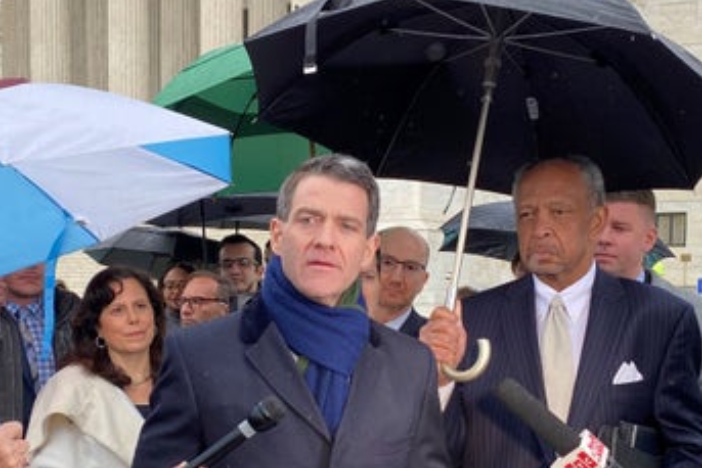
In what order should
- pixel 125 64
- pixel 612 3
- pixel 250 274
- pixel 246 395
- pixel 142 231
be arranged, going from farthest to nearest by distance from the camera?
pixel 125 64, pixel 142 231, pixel 250 274, pixel 612 3, pixel 246 395

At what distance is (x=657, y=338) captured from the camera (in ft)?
11.5

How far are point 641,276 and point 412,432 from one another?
117 inches

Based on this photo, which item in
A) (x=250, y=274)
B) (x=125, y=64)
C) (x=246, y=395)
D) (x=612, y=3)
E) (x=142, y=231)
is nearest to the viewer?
(x=246, y=395)

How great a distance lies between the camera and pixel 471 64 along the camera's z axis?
410cm

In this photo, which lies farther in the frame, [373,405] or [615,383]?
[615,383]

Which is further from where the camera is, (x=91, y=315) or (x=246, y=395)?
(x=91, y=315)

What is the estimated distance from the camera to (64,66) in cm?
3049

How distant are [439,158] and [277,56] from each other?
0.90m

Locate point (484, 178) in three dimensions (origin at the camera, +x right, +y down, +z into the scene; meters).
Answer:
(0.57, -0.23, 4.47)

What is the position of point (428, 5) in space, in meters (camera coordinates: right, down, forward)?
(0.25, -0.75, 3.45)

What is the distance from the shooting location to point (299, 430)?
8.98 feet

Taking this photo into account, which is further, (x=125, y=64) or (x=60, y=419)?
(x=125, y=64)

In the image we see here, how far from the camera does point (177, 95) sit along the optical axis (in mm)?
5487

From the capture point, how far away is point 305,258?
286cm

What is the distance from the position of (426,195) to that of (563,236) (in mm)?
19692

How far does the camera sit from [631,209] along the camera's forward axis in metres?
5.16

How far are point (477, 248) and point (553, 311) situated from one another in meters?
5.96

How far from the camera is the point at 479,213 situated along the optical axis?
8.42 m

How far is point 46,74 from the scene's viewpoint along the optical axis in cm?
3010

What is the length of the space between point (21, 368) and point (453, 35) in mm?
2915

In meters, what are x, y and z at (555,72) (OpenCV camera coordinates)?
(0.77, -0.61, 4.01)

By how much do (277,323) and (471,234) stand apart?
6.42m
